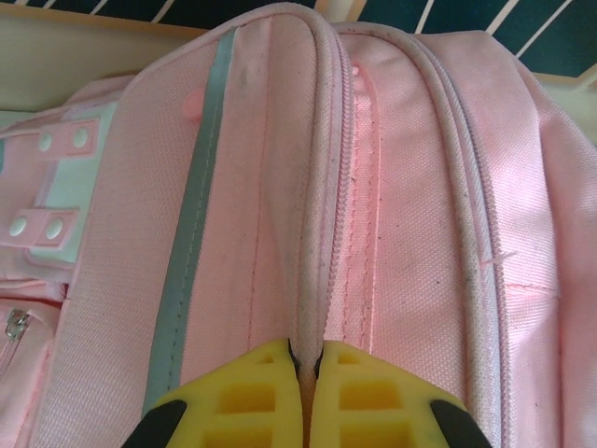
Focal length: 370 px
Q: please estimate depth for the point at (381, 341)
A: 10.9 centimetres
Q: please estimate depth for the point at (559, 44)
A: 38.7 centimetres
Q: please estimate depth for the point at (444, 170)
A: 12.5 centimetres
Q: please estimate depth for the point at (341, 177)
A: 10.7 centimetres
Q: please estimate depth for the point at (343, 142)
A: 11.1 centimetres
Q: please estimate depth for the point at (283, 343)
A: 8.8 centimetres
